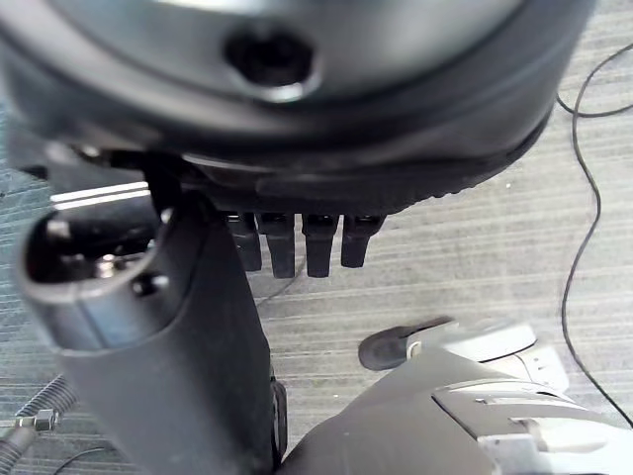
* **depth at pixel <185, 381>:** 51 millimeters
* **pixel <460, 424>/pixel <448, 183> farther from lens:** pixel <460, 424>
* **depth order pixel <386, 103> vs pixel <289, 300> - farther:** pixel <289, 300>
